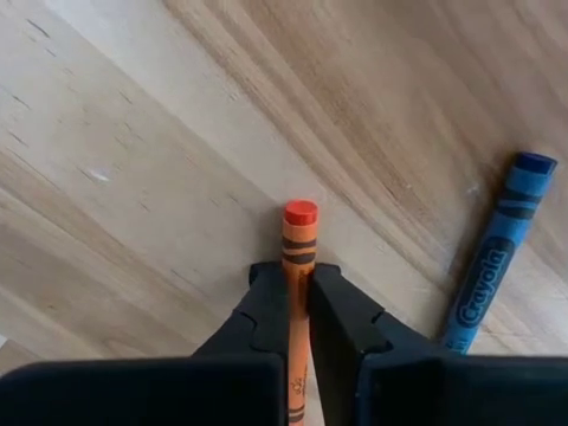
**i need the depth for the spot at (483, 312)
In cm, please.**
Around 10.9 centimeters.

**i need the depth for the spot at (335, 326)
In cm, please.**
Around 7.3 centimeters.

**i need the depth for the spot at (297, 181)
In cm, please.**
Around 9.4 centimeters.

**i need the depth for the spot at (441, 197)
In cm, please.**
Around 9.9 centimeters.

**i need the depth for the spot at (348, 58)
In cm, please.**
Around 8.3 centimeters.

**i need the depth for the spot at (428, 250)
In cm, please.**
Around 10.5 centimeters.

